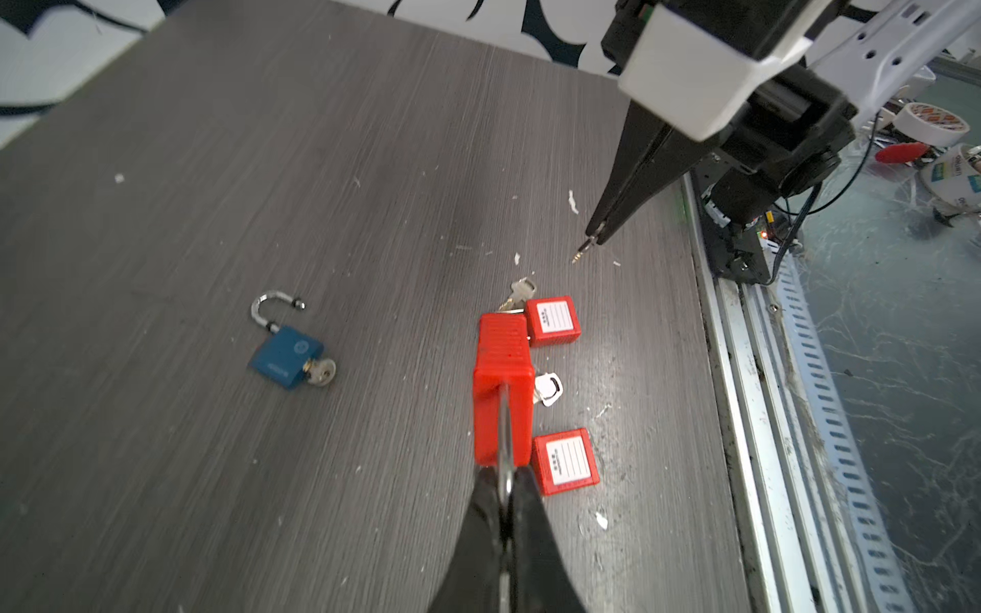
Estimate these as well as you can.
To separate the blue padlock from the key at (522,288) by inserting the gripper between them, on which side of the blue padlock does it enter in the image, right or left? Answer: right
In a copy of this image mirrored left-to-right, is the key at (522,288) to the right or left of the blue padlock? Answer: left
